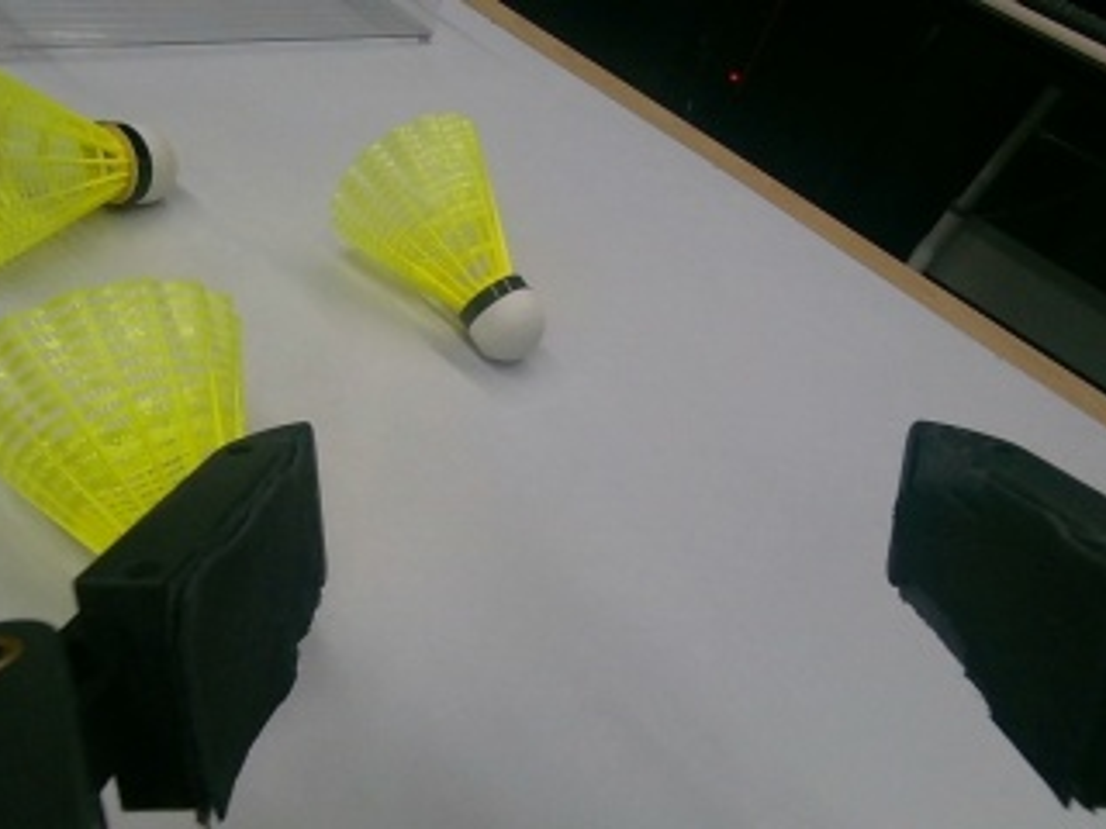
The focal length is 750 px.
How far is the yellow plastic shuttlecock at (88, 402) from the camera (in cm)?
14.8
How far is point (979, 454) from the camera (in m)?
0.081
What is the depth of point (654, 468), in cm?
25.7
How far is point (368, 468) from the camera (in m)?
0.217
